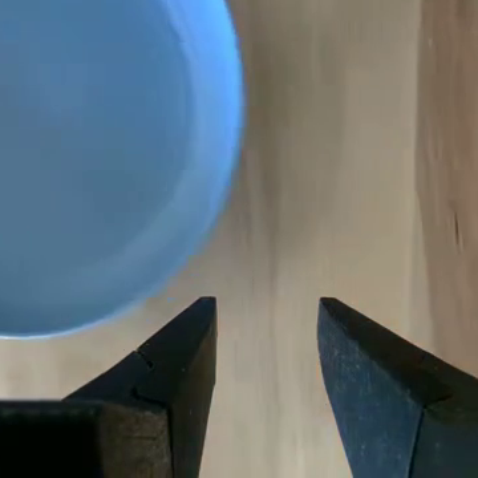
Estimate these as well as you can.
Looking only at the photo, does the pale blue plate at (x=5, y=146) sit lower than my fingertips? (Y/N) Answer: N
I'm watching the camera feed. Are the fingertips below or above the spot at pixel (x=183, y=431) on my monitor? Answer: above
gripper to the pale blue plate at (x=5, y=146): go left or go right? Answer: left
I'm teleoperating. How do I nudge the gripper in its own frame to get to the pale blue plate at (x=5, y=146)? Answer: left by 0.116 m; up by 0.030 m; forward by 0.105 m
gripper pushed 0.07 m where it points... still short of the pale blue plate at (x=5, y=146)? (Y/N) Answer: Y
